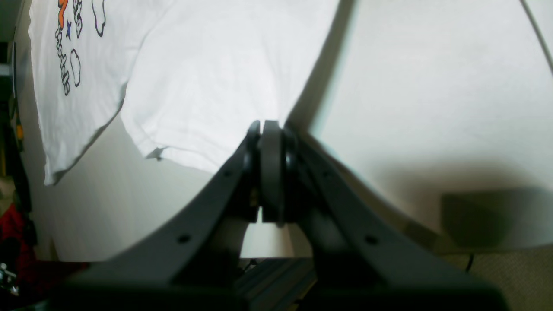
- Guess how far the point at (30,157) is from the lens. Report lengths in centimetres.
= 57.8
- What distance separates the point at (328,89) from the camera in centimetres?
= 10.5
- Which one is deeper in the image, the point at (152,58) or the point at (452,143)?
= point at (152,58)
